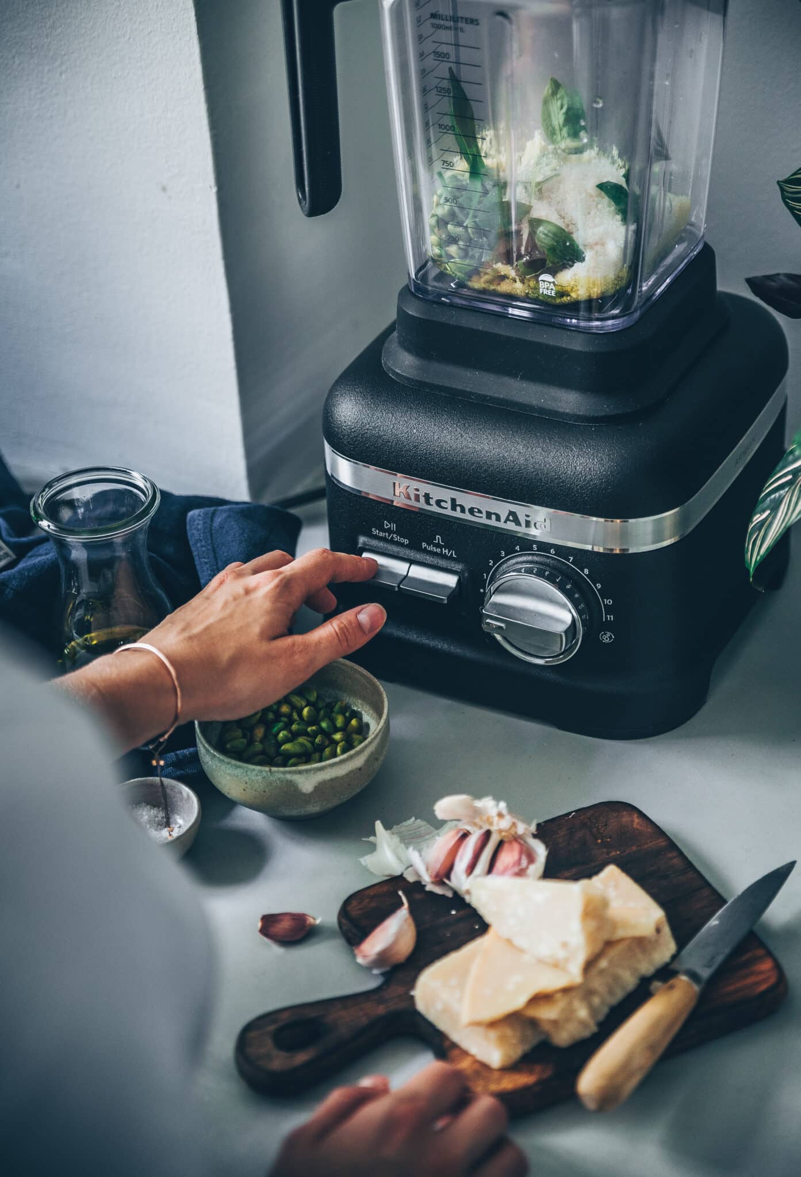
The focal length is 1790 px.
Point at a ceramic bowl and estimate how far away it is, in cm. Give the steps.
Position in the image: (307, 778)
Edge pixels: (230, 797), (387, 710)
Span in the image = sqrt((387 - 230)^2 + (797 - 710)^2) = 179 px
Actual span ≈ 8.7 cm
Depth = focal length * actual span / span in the image = 1790 * 8.7 / 179 = 87.0 cm
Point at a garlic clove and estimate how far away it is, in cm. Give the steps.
Position in the image: (389, 941)
Edge pixels: (367, 968), (410, 911)
Span in the image = sqrt((410 - 367)^2 + (968 - 911)^2) = 71 px
Actual span ≈ 3.2 cm
Depth = focal length * actual span / span in the image = 1790 * 3.2 / 71 = 80.7 cm
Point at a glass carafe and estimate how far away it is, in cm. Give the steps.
Position in the image: (102, 558)
Edge pixels: (97, 469), (106, 652)
Span in the image = sqrt((106 - 97)^2 + (652 - 469)^2) = 183 px
Actual span ≈ 9.4 cm
Depth = focal length * actual span / span in the image = 1790 * 9.4 / 183 = 91.9 cm
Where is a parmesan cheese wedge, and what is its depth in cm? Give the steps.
Position in the image: (600, 987)
Edge pixels: (542, 1031), (670, 934)
Span in the image = sqrt((670 - 542)^2 + (1031 - 934)^2) = 161 px
Actual span ≈ 7.0 cm
Depth = focal length * actual span / span in the image = 1790 * 7.0 / 161 = 77.8 cm
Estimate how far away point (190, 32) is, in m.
0.954
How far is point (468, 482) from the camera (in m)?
0.881
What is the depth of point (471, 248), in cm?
90.0
